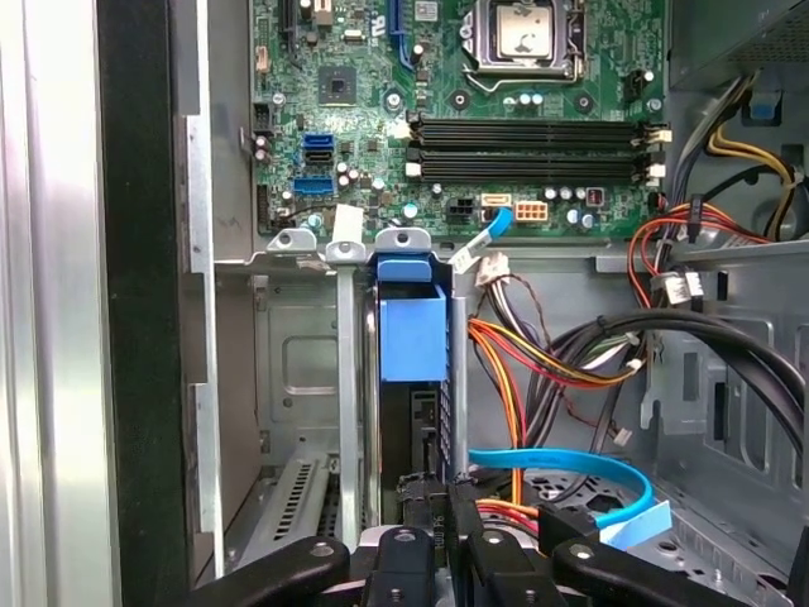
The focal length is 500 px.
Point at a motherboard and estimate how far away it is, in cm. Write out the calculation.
Location: (431, 114)
Edge pixels: (253, 120), (661, 120)
Size in pixels = 661 − 253 = 408 px
True size ≈ 24.8 cm
Depth = focal length × true size / size in pixels = 500 × 24.8 / 408 = 30.4 cm
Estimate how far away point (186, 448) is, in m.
0.143
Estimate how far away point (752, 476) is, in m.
0.242
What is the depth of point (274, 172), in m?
0.295
